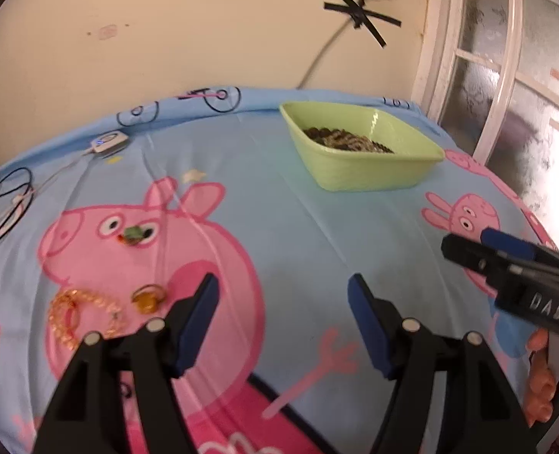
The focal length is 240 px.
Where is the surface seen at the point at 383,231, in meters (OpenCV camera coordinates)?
(0.092, 0.004, 0.196)

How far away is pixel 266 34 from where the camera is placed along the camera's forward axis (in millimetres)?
335

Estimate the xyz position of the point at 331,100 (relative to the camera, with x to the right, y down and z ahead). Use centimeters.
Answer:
(10.7, -26.3, 43.5)

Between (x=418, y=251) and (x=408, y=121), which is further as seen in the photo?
(x=408, y=121)

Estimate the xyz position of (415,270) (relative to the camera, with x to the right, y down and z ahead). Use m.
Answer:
(0.110, 0.035, 0.166)

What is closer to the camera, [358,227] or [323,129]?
[358,227]

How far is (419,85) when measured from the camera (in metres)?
0.499

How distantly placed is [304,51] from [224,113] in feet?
0.699

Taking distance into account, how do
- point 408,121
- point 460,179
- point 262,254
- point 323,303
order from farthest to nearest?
point 408,121 → point 460,179 → point 262,254 → point 323,303

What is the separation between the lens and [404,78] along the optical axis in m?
0.491

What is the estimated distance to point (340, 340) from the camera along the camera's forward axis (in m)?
0.127

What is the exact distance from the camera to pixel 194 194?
0.216m

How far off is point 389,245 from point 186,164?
23.3cm

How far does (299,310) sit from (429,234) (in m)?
0.150

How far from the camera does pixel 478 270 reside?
0.327 ft

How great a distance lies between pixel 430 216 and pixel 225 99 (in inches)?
14.62

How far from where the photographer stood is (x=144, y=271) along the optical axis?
5.95 inches

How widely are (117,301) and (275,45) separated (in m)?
0.470

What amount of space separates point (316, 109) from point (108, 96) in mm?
370

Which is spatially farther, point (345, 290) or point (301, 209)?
point (301, 209)

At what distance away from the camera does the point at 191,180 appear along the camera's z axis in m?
0.234

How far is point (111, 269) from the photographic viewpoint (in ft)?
0.486

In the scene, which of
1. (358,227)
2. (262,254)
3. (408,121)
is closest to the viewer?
(262,254)
